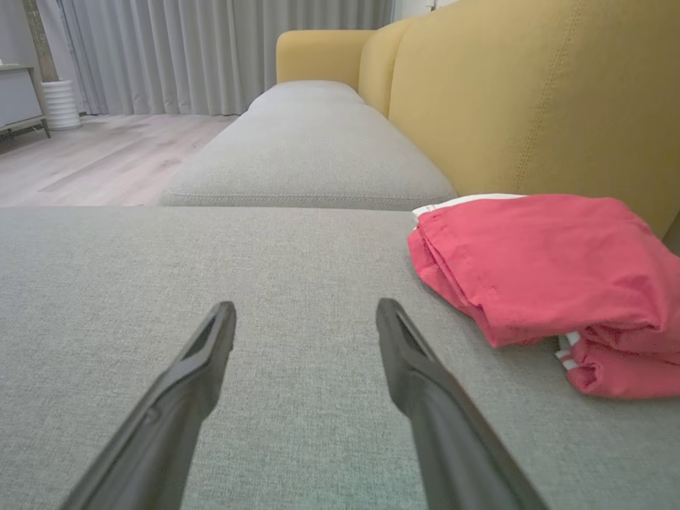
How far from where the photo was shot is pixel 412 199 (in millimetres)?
620

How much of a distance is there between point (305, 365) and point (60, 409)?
13.5 cm

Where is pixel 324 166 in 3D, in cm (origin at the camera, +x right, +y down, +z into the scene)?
(-3.1, -16.4, 66.4)

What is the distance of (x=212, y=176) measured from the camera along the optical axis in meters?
0.621

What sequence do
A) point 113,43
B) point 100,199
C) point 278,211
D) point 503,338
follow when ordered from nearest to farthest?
point 503,338
point 278,211
point 100,199
point 113,43

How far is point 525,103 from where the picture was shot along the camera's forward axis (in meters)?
0.552

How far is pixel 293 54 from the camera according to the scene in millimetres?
2578

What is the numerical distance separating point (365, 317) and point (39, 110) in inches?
129.84

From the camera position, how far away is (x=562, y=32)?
503 mm

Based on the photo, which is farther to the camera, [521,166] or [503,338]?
[521,166]

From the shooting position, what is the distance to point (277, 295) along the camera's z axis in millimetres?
256

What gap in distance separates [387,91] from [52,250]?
5.099 ft

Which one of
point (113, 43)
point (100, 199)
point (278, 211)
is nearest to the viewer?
point (278, 211)

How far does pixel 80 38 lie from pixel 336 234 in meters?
4.188

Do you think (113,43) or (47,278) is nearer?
(47,278)

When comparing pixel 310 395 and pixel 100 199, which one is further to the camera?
pixel 100 199

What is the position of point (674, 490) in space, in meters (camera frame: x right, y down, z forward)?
(0.160, 0.112, 0.164)

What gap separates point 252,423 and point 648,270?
0.788 ft

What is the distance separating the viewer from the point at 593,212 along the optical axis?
0.282m

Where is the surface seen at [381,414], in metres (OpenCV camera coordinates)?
(0.022, 0.085, 0.182)

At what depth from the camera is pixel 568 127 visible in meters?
0.533

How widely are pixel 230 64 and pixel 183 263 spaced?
364.7 centimetres

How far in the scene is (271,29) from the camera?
3.237 m
